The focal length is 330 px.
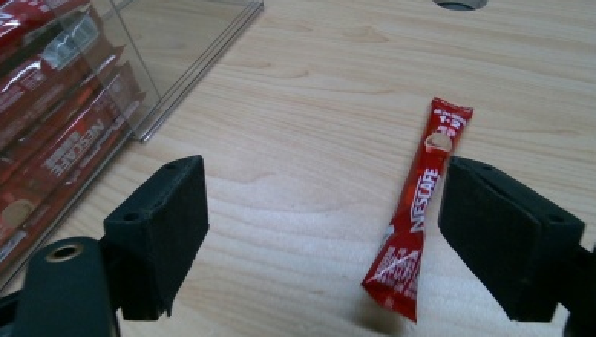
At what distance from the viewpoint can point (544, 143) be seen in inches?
7.94

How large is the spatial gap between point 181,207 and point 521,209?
0.254 ft

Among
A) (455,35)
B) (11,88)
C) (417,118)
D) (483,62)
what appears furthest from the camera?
(455,35)

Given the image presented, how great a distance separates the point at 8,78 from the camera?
0.478ft

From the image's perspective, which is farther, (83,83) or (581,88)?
(581,88)

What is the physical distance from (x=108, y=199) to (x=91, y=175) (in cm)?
1.8

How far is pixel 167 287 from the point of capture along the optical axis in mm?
73

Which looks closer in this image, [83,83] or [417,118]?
[83,83]

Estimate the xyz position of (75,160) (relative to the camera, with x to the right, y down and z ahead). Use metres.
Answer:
(-0.125, -0.005, 0.185)

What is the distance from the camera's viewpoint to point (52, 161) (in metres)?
0.173

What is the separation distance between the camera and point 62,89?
168 mm

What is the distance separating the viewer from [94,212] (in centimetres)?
19.3

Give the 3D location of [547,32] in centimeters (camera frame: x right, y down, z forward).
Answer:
(20.3, -11.1, 26.9)

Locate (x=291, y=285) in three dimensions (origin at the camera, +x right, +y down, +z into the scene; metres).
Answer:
(-0.003, 0.056, 0.161)

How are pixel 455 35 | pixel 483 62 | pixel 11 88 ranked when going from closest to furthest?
pixel 11 88 < pixel 483 62 < pixel 455 35

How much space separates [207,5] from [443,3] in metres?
0.228

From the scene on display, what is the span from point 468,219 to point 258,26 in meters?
0.268

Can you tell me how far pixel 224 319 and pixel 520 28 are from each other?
12.30 inches

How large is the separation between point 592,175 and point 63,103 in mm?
290

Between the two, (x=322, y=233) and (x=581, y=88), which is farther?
(x=581, y=88)

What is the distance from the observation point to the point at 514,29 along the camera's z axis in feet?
0.901

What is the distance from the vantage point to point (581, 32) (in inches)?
10.47

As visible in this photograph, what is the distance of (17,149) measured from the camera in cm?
15.5
